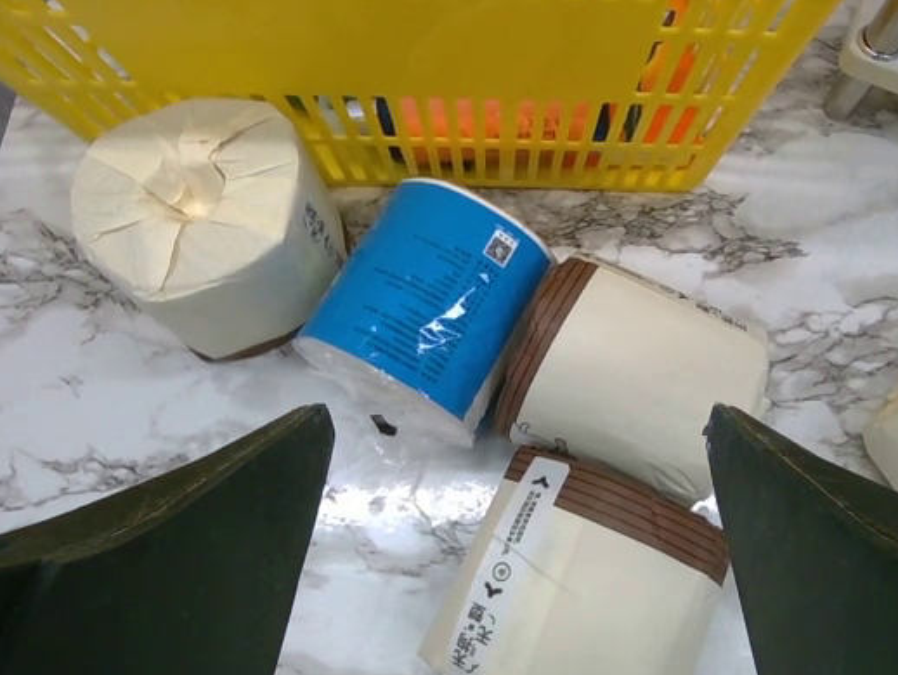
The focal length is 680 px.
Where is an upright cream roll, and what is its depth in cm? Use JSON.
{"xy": [198, 228], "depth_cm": 32.2}
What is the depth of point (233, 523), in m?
0.106
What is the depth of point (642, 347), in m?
0.310
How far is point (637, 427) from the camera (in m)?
0.304
